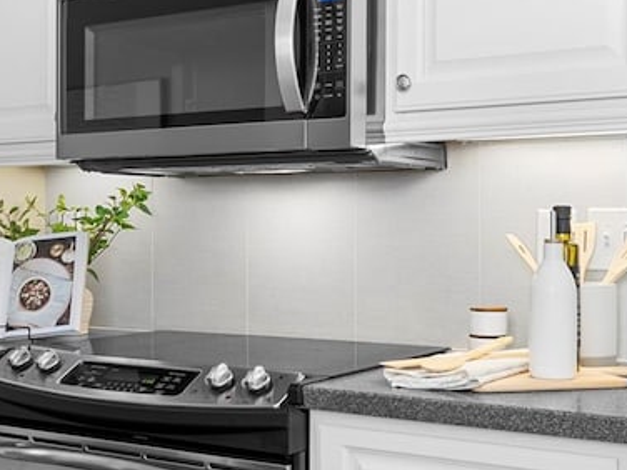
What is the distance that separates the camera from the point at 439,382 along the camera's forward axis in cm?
173

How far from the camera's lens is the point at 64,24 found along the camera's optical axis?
2310 millimetres

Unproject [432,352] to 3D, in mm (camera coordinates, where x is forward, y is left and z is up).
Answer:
(2231, -240, -238)

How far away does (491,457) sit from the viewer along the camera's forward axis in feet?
5.38

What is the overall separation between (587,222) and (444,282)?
32 cm

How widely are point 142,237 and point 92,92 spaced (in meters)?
0.51

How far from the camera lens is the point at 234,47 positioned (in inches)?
82.8

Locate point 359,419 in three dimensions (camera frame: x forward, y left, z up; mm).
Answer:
(1750, -73, -293)

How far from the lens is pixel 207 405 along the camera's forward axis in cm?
183

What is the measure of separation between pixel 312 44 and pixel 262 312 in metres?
0.75

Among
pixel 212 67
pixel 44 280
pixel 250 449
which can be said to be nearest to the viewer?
pixel 250 449

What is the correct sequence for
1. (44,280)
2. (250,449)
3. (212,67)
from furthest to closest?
(44,280) → (212,67) → (250,449)

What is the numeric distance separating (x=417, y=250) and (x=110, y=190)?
2.77 feet

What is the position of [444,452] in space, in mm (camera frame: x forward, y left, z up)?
(1673, -198, -330)

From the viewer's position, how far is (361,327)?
240 centimetres

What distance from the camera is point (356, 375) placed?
191 centimetres

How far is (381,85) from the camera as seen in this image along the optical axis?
2041mm

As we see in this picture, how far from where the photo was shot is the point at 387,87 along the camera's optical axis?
2.05 m

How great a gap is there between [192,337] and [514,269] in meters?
0.74

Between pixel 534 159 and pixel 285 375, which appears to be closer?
pixel 285 375

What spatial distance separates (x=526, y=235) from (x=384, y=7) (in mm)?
539

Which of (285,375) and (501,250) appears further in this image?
(501,250)

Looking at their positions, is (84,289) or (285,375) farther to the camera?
(84,289)
